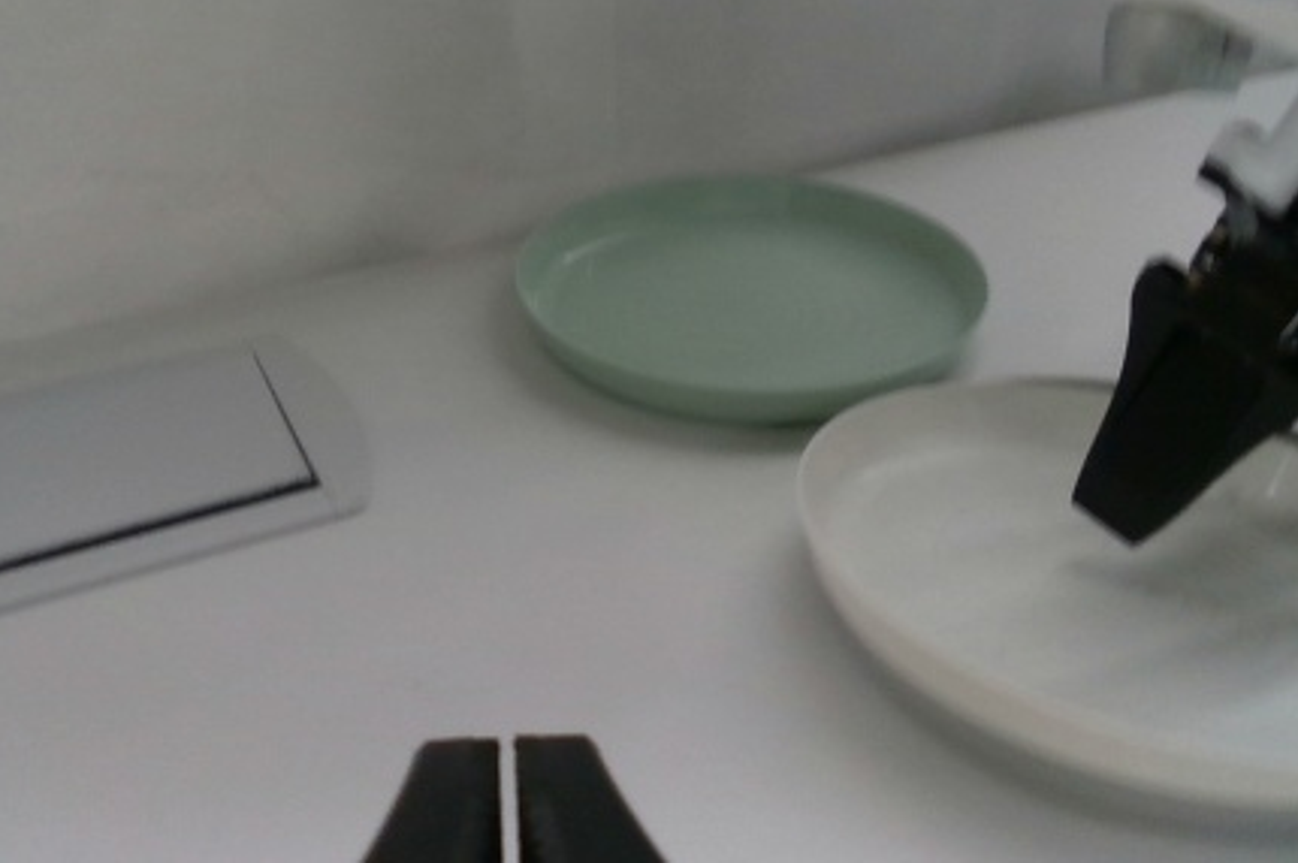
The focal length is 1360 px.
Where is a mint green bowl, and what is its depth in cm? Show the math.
Pixel: (747, 300)
Edge pixels: (520, 298), (985, 298)
Apparent size = 985 - 520 = 465 px
True size ~ 17.3 cm
Depth = focal length * true size / apparent size = 1360 * 17.3 / 465 = 50.6 cm
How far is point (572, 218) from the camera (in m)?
0.57
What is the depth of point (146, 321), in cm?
53.9
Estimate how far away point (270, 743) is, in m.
0.35
